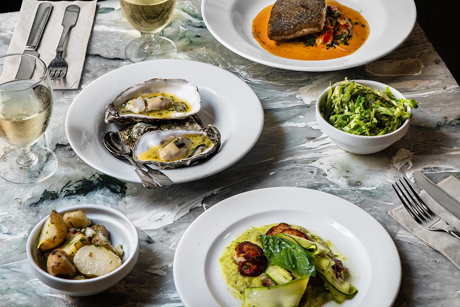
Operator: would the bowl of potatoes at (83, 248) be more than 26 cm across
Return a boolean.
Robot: false
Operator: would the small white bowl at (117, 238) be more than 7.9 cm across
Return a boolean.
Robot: true
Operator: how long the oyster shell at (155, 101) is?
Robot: It measures roughly 12.1 cm.
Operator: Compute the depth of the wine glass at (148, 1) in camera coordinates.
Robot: 112.2 cm or so.
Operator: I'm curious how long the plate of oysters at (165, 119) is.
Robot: I'd guess 24.6 cm.
